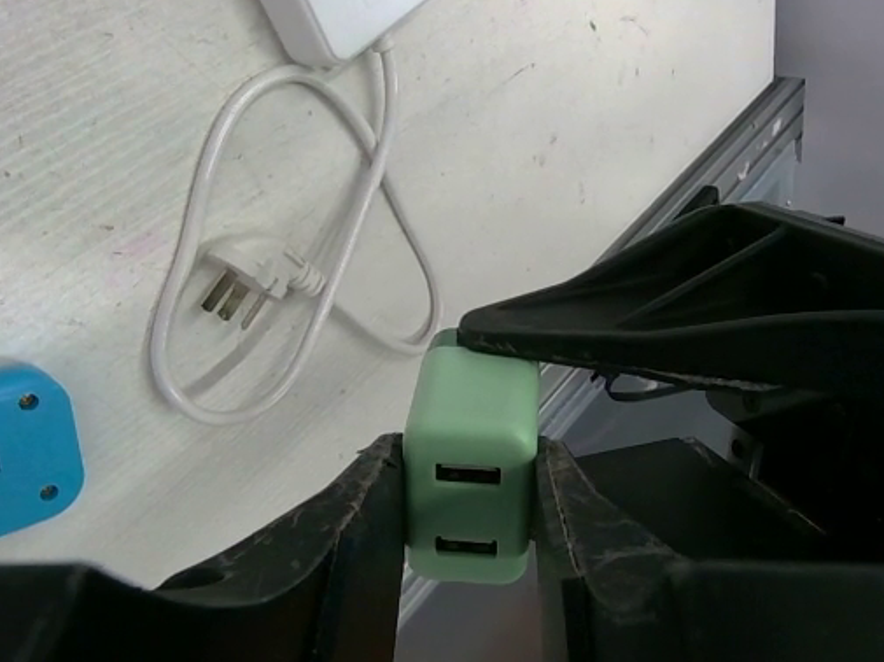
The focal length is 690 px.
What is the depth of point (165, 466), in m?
0.293
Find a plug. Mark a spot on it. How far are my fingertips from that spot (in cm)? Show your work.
Where the fingertips would meet: at (473, 453), depth ≈ 14.9 cm
Plug: at (259, 265), depth ≈ 26.8 cm
Forward = object depth - fingertip depth = 26.8 - 14.9 = 11.9 cm
Right of the fingertips ≈ -8.8 cm
Down from the fingertips ≈ -6.0 cm
Total distance = √(forward² + right² + down²) = √(11.9² + (-8.8)² + (-6.0)²) = 16.0 cm
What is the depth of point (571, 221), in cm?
46.6
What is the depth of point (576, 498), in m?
0.108
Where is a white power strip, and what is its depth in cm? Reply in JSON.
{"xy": [329, 0], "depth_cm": 25.4}
